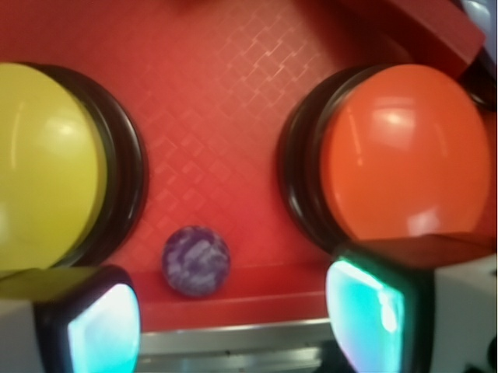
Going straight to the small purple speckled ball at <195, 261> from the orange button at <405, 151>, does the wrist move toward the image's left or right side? Left.
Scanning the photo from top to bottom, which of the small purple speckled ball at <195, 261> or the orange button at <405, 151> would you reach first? The orange button.
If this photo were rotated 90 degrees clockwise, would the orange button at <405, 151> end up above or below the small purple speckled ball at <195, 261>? Below.
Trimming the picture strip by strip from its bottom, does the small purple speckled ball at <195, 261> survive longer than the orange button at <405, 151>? No.
